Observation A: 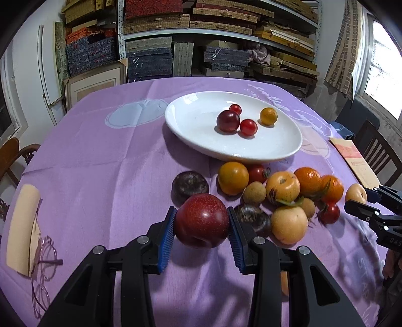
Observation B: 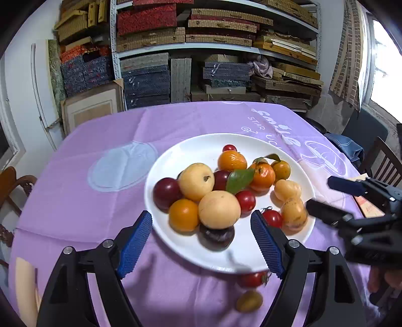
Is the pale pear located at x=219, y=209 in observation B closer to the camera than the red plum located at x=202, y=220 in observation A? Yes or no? No
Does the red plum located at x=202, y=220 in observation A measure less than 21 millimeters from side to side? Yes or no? No
